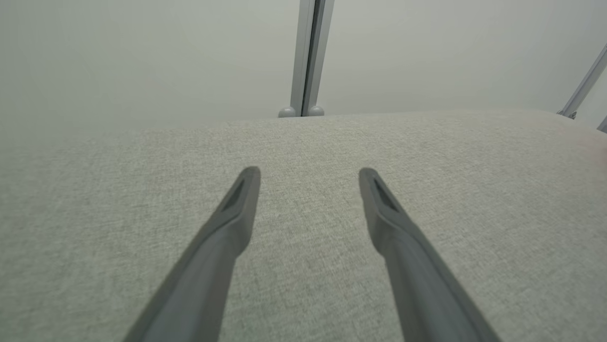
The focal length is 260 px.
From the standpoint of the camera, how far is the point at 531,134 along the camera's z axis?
30.9 centimetres

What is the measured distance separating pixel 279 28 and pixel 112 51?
11.02 inches

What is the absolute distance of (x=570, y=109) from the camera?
2.894 ft

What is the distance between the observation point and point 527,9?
593 millimetres

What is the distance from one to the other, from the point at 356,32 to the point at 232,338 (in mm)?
560

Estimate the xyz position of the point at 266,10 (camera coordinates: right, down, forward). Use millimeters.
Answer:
(-66, -283, 448)

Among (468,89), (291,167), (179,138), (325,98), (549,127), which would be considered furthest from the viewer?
(468,89)

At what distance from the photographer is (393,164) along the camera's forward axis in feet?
0.70

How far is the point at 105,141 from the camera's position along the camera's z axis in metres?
0.22

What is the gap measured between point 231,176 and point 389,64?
0.54m

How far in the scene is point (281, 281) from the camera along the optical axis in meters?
0.12

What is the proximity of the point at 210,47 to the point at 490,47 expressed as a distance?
0.69 m

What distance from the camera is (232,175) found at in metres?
0.18

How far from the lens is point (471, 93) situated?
0.71 m

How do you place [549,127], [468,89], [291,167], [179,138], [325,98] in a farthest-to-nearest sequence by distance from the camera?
[468,89] > [325,98] > [549,127] > [179,138] > [291,167]

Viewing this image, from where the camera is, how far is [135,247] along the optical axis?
0.13m

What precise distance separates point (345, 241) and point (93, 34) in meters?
0.50

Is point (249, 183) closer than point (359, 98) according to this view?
Yes

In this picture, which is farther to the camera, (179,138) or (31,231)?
(179,138)

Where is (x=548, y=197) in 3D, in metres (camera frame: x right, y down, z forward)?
(0.198, 0.022, 0.196)

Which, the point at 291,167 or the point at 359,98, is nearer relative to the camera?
the point at 291,167

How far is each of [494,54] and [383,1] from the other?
0.39 m

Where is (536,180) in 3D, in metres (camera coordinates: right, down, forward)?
(0.206, 0.009, 0.214)
